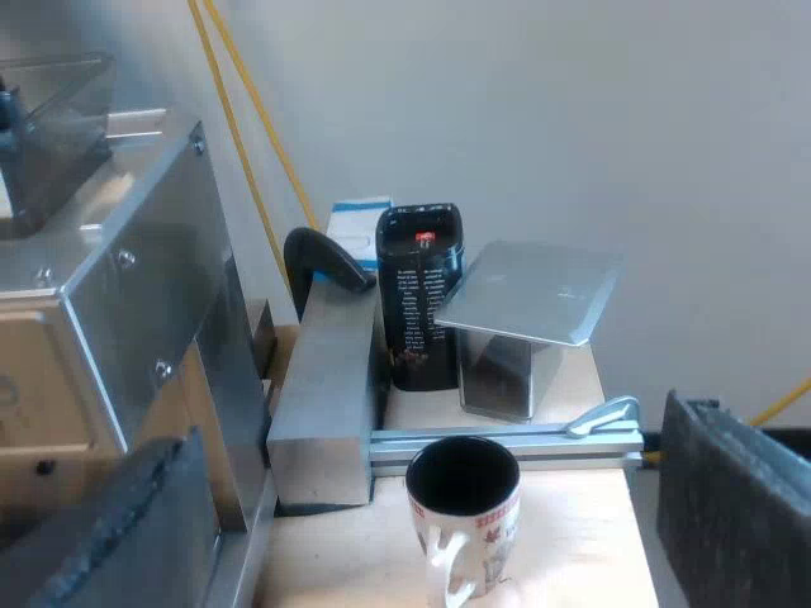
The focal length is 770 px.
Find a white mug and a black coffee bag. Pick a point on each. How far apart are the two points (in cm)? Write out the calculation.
White mug: pixel (463, 519), depth ≈ 51.2 cm
Black coffee bag: pixel (422, 298), depth ≈ 72.0 cm
Difference across the image ≈ 15.4 cm
Depth difference = 72.0 - 51.2 = 20.8 cm
Distance = √(difference across the image² + depth difference²) = √(15.4² + 20.8²) = 25.9 cm
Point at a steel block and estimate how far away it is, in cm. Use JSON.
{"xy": [323, 380], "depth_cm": 68.1}
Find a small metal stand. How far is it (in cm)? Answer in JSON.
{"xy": [526, 304], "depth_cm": 66.5}
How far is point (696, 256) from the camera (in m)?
1.294
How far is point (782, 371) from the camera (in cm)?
143.2
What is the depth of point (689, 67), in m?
1.112
